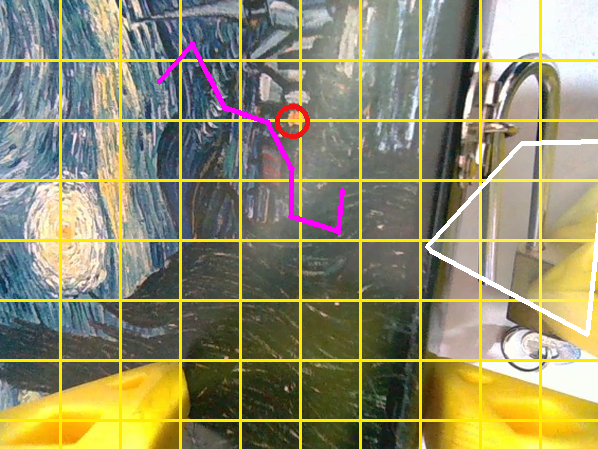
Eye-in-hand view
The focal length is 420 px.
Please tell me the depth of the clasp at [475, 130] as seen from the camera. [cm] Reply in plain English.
Roughly 6 centimetres.
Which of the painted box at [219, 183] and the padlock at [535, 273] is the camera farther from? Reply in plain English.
I'd go with the padlock.
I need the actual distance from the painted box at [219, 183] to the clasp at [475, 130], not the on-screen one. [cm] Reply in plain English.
The distance is about 5 centimetres.
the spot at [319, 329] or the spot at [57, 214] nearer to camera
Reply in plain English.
The spot at [319, 329], I think.
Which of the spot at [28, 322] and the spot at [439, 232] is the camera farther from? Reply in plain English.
The spot at [28, 322] sits farther back.
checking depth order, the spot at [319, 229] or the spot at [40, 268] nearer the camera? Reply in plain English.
The closer one is the spot at [319, 229].
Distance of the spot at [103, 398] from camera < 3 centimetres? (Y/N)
N
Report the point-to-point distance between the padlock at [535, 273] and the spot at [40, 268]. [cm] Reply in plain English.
Around 14 centimetres, point to point.
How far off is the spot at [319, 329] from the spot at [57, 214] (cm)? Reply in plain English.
They're about 7 centimetres apart.
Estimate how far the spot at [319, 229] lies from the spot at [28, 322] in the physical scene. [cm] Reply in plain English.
That's roughly 9 centimetres.
